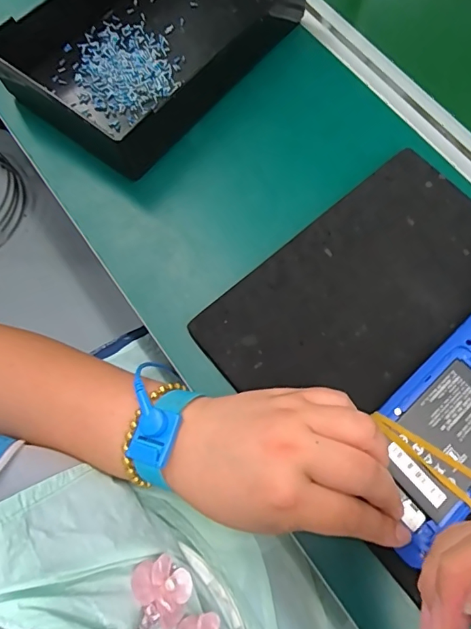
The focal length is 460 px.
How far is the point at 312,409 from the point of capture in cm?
26.6

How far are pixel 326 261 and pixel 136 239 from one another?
15.5cm

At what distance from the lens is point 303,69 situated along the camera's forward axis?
42.4 centimetres

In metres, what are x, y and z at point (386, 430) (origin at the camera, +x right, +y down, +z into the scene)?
(0.099, 0.074, 0.297)

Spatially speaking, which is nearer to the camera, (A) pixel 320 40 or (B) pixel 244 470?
(B) pixel 244 470

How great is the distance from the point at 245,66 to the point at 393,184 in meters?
0.18

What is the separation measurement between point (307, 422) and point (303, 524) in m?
0.05

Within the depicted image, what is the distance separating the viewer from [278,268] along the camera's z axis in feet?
1.16

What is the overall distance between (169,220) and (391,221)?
7.29 inches

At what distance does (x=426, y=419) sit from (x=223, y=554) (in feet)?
0.56

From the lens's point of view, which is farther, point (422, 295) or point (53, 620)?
point (422, 295)

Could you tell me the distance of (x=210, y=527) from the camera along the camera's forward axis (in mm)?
344

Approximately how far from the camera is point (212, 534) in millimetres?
342

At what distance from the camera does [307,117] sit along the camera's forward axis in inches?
15.95

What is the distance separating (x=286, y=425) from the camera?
0.26 metres

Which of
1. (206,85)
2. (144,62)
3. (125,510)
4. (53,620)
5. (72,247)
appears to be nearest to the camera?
(53,620)

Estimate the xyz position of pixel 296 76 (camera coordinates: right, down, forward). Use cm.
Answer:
(5.9, -22.8, 41.9)

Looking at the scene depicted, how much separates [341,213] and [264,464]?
214 millimetres

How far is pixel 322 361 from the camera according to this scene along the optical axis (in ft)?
1.09

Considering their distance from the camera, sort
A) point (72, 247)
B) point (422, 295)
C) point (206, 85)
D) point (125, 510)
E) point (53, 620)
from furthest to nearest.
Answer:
point (72, 247) → point (206, 85) → point (422, 295) → point (125, 510) → point (53, 620)

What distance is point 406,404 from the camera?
30.3cm

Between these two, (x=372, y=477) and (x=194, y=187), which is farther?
(x=194, y=187)

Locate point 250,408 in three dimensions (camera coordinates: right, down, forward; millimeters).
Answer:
(10, 56, 284)
